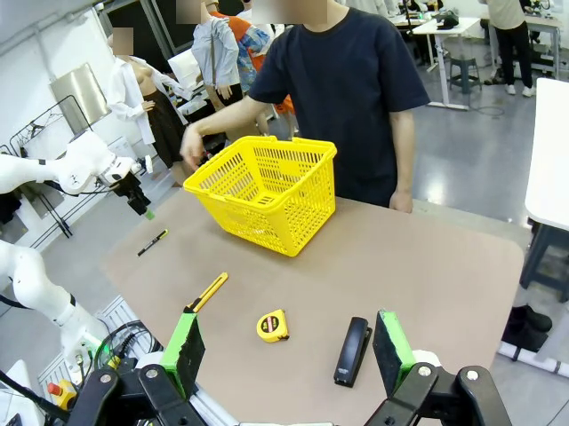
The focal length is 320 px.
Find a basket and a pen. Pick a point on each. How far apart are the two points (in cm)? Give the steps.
Basket: pixel (265, 188), depth: about 99.6 cm
Pen: pixel (164, 232), depth: about 104.0 cm
Difference in the image plane: about 37.3 cm
Depth difference = 104.0 - 99.6 = 4.4 cm
Distance = sqrt(difference in the image plane^2 + depth difference^2) = sqrt(37.3^2 + 4.4^2) = 37.6 cm
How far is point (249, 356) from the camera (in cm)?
59.5
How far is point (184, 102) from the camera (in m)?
2.883
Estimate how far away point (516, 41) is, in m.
2.283
